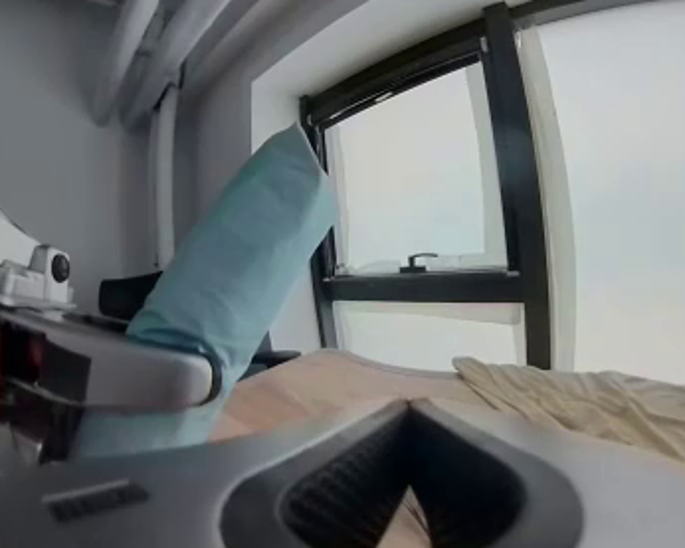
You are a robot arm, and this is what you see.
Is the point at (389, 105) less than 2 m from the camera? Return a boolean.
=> true
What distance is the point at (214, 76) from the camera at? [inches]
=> about 54.3 in
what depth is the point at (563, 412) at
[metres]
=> about 0.368 m
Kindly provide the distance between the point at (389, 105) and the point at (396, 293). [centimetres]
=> about 75.0 cm
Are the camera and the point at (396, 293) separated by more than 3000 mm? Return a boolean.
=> false
